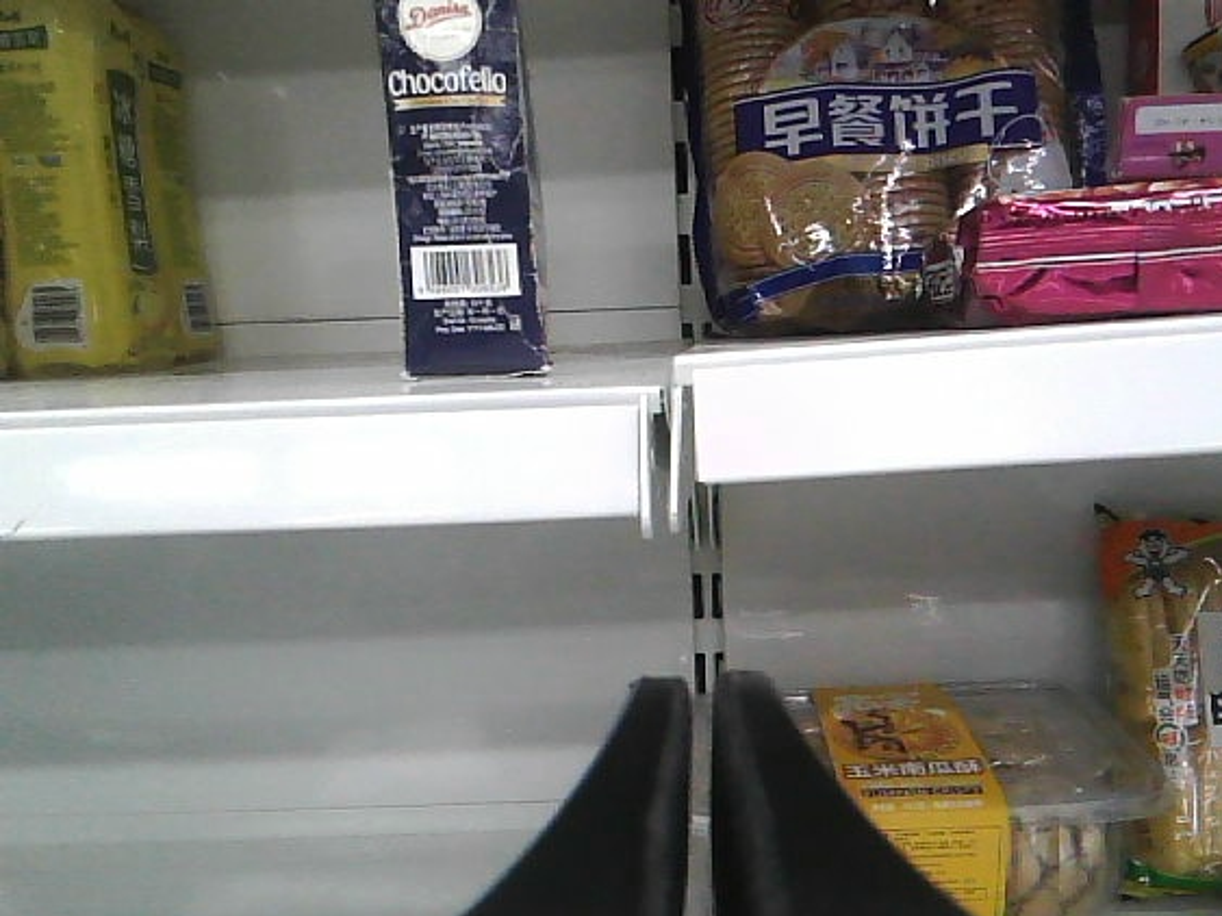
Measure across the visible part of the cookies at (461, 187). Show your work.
True size ≈ 4.0 cm
Opposite edges: (394, 193), (531, 181)
Size in pixels = √((531 - 394)² + (193 - 181)²) = 138 px
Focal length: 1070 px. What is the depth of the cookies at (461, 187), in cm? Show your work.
Distance from the camera = focal length · true size / size in pixels = 1070 · 4.0 / 138 = 31.0 cm
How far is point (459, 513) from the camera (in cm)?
26.8
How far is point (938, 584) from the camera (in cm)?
63.3
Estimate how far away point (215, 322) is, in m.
0.603
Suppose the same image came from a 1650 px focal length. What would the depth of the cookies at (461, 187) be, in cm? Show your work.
Distance from the camera = focal length · true size / size in pixels = 1650 · 4.0 / 138 = 47.8 cm
